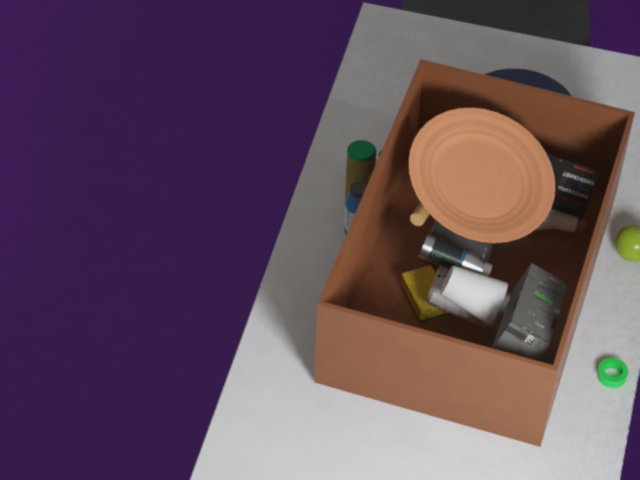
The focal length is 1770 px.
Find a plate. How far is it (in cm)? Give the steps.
Position in the image: (482, 175)
Edge pixels: (424, 127), (540, 223)
Size in pixels = √((540 − 424)² + (223 − 127)²) = 151 px
Physical size ≈ 26.5 cm
Distance = focal length × physical size ÷ size in pixels = 1770 × 26.5 ÷ 151 = 310.6 cm
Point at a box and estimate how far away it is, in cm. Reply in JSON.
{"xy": [531, 314], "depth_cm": 290.4}
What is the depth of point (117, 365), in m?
4.039
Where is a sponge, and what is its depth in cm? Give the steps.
Position in the image: (418, 293)
Edge pixels: (415, 270), (430, 318)
Size in pixels = √((430 − 415)² + (318 − 270)²) = 50 px
Physical size ≈ 9.3 cm
Distance = focal length × physical size ÷ size in pixels = 1770 × 9.3 ÷ 50 = 329.2 cm
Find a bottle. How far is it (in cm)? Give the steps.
Position in the image: (451, 256)
Edge pixels: (421, 244), (489, 272)
Size in pixels = √((489 − 421)² + (272 − 244)²) = 74 px
Physical size ≈ 12.8 cm
Distance = focal length × physical size ÷ size in pixels = 1770 × 12.8 ÷ 74 = 306.2 cm
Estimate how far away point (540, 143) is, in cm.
328.2
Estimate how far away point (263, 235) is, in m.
4.295
